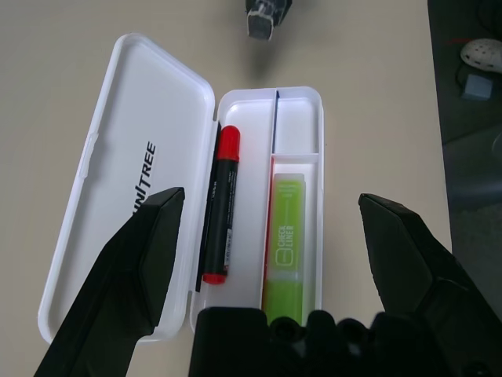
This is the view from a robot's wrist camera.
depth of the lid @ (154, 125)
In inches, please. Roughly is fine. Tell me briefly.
The lid @ (154, 125) is at a depth of 9 in.
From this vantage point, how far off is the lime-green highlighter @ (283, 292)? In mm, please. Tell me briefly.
The estimated depth of the lime-green highlighter @ (283, 292) from the camera is 204 mm.
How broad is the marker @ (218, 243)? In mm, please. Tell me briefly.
The marker @ (218, 243) is approximately 15 mm in width.
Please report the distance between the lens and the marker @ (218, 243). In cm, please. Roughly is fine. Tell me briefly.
Looking through the camera, the marker @ (218, 243) is about 22 cm away.
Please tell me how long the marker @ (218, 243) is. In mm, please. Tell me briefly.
The object referred to as the marker @ (218, 243) is roughly 126 mm long.
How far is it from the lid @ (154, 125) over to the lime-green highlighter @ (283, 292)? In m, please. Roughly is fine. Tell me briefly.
The 3D distance between the lid @ (154, 125) and the lime-green highlighter @ (283, 292) comes to 0.15 m.
